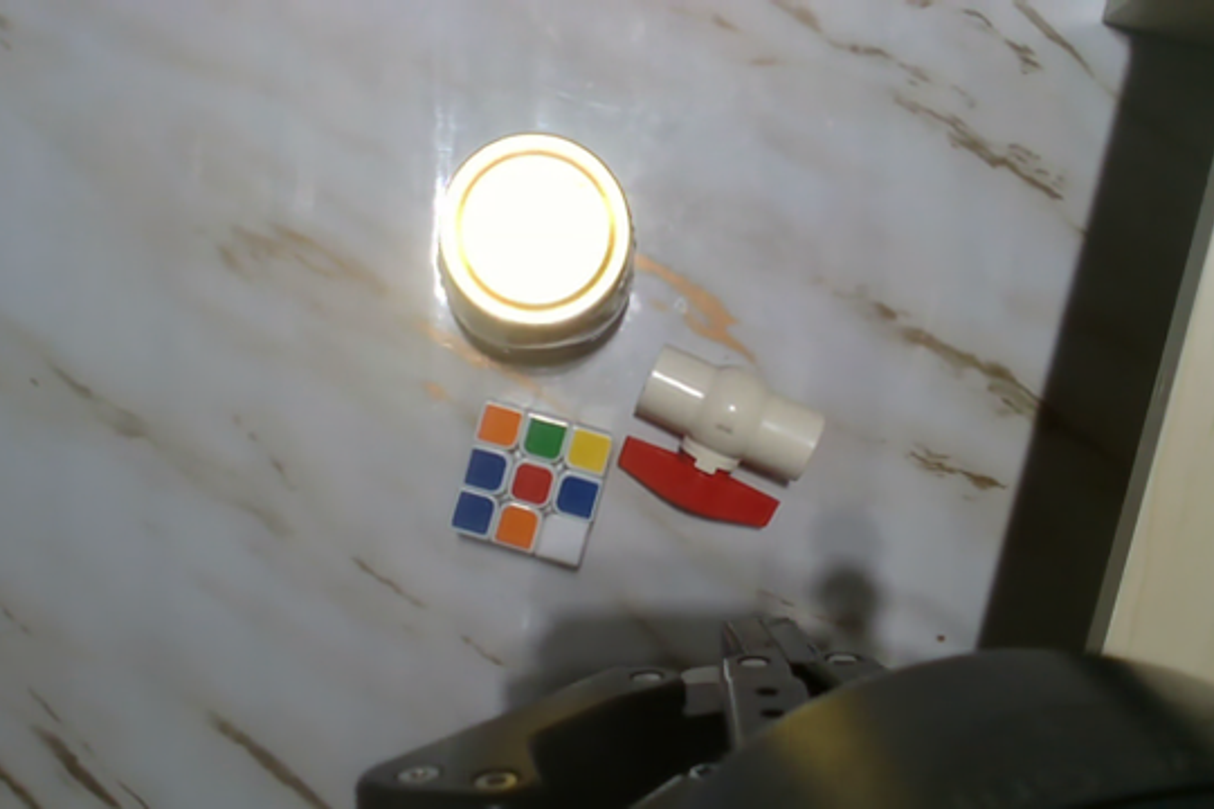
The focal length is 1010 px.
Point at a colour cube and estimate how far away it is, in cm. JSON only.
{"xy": [524, 508], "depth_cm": 40.3}
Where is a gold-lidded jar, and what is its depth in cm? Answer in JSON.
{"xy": [536, 221], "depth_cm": 37.1}
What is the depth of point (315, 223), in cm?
45.5
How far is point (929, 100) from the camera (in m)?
0.464
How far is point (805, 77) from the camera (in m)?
0.462
